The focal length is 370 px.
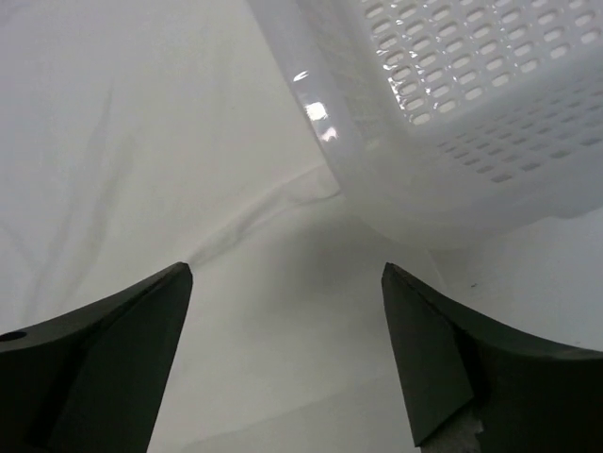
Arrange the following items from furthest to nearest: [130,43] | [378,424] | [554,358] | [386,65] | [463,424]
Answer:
[378,424] > [130,43] > [386,65] > [463,424] > [554,358]

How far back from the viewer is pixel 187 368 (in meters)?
0.27

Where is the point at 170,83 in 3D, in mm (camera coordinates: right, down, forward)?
(-85, -96, 237)

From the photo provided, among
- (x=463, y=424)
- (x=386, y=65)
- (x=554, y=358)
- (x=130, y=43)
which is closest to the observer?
(x=554, y=358)

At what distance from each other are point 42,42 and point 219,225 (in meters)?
0.17

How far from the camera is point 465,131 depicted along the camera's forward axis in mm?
204

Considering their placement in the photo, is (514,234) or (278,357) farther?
(278,357)

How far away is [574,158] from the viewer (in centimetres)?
13.2

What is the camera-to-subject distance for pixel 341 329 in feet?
0.82

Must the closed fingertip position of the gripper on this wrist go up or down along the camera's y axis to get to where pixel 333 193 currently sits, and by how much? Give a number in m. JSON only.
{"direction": "up", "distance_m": 0.041}

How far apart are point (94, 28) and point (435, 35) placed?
0.702 ft

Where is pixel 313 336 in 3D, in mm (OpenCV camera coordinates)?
(8, 71, 253)

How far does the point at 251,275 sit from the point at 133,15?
7.21 inches

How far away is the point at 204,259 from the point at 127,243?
58 millimetres

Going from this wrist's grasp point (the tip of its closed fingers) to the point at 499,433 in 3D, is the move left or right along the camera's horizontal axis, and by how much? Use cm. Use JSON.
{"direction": "right", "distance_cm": 4.3}

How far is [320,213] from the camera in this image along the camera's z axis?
0.24 metres

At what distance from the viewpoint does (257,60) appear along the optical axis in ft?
0.74

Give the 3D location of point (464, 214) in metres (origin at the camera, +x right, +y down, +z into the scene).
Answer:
(0.060, -0.006, 0.135)

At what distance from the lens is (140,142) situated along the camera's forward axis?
0.809ft

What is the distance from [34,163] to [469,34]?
0.30m

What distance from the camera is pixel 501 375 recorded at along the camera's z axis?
63 mm

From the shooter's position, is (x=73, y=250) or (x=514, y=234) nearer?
(x=514, y=234)

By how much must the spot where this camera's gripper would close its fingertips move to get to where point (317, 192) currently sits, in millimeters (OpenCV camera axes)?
(16, -41, 86)

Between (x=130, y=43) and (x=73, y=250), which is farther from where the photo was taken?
(x=73, y=250)

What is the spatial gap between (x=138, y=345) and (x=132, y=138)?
0.609ft

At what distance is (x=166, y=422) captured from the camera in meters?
0.28

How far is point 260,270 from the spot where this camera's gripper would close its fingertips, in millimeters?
104
